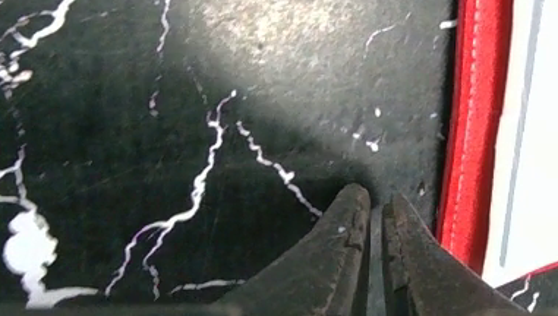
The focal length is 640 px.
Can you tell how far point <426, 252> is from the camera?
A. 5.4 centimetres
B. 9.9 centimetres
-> B. 9.9 centimetres
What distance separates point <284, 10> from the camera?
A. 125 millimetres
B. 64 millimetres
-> A. 125 millimetres
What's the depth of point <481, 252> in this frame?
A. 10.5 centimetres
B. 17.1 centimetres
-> B. 17.1 centimetres
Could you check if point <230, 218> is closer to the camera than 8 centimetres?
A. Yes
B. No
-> B. No
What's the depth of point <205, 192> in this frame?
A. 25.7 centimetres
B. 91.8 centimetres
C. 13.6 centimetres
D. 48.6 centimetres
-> C. 13.6 centimetres
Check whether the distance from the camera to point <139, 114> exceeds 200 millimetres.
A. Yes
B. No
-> B. No
